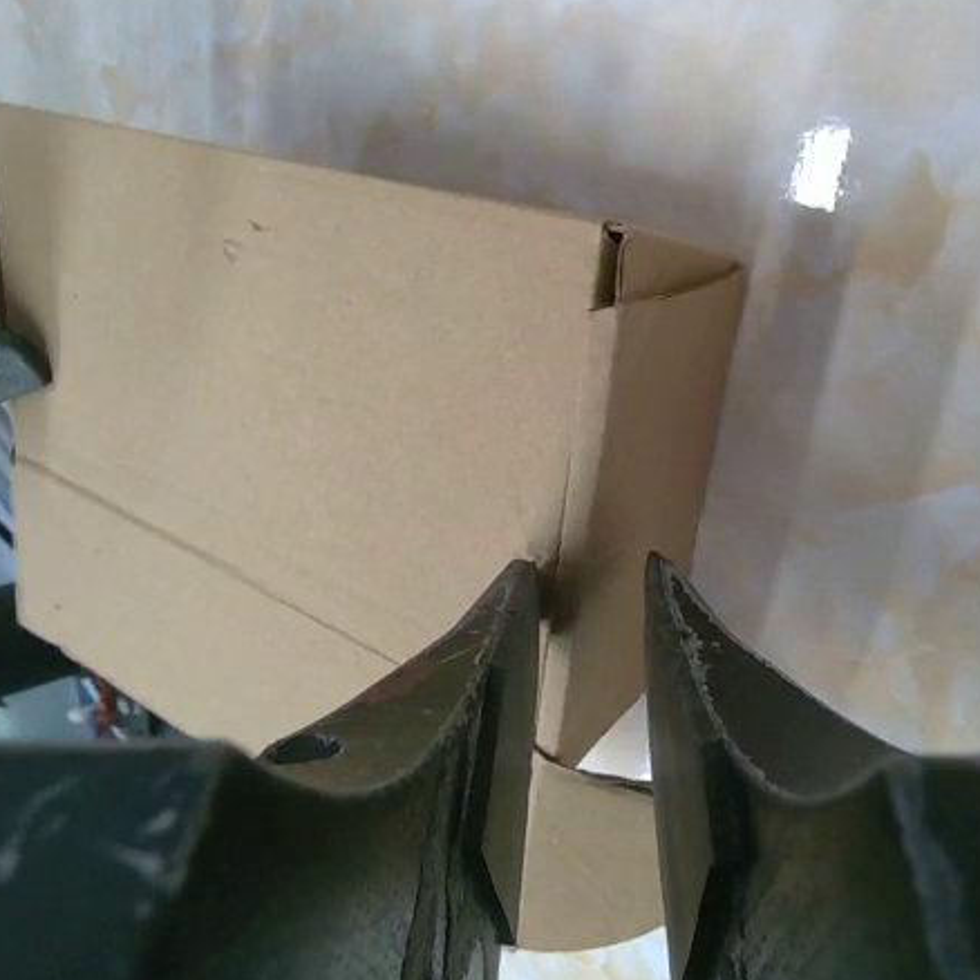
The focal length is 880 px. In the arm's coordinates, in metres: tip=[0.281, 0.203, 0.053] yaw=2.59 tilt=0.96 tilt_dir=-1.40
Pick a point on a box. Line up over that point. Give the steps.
Box: at (305, 385)
Where the gripper would land: (595, 578)
Error right in the picture ~ -0.060 m
Error up in the picture ~ 0.029 m
Picture right, in the arm's axes = (cos(yaw), sin(yaw)) = (cos(2.59), sin(2.59)) = (-0.852, 0.524)
Picture up, in the arm's axes = (-sin(yaw), cos(yaw)) = (-0.524, -0.852)
Move = error right * picture right + error up * picture up = -0.060 * (-0.852, 0.524) + 0.029 * (-0.524, -0.852) = (0.036, -0.056) m
Goal = tip + move = (0.281, 0.203) + (0.036, -0.056) = (0.317, 0.147) m
Distance to move = sqrt(0.036**2 + (-0.056)**2) = 0.067 m
Already lined up (within 0.02 m)? 0.067 >= 0.02, so no
